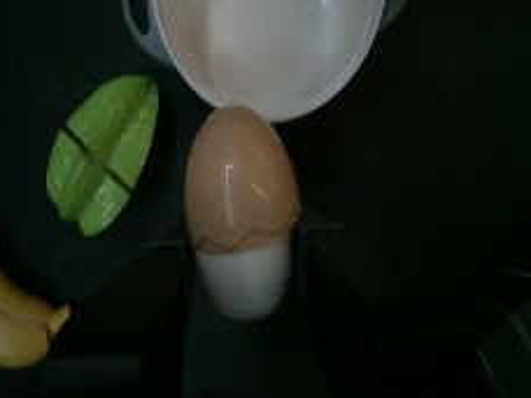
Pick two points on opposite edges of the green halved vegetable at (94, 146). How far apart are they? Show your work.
True size ≈ 5.1 cm
Edge pixels: (59, 130), (144, 169)
Apparent size = √((144 - 59)² + (169 - 130)²) = 94 px
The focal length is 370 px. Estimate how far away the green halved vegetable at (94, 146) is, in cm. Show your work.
Depth = focal length × true size / apparent size = 370 × 5.1 / 94 = 20.1 cm
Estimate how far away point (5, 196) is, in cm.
23.9
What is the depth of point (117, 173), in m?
0.202
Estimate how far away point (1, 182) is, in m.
0.239
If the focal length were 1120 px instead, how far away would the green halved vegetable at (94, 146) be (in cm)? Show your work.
Depth = focal length × true size / apparent size = 1120 × 5.1 / 94 = 60.8 cm
